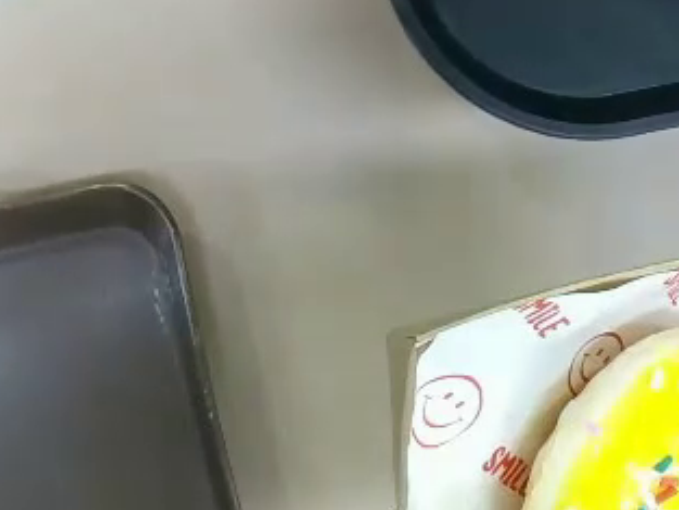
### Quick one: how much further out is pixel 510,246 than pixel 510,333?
8 in

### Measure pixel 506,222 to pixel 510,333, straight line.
8 in

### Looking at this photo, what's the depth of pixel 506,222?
14 in

